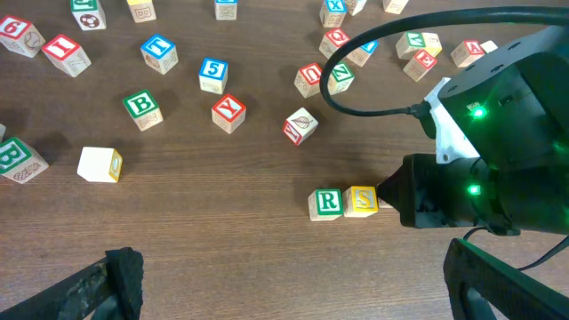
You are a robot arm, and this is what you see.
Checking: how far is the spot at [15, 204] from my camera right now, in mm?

293 millimetres.

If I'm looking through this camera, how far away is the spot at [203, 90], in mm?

384 millimetres.

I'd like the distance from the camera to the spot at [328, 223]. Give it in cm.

34.6 centimetres.

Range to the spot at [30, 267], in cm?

27.6 centimetres.

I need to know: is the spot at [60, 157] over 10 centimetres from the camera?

Yes.

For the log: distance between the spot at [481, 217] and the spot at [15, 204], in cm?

43.4 centimetres.

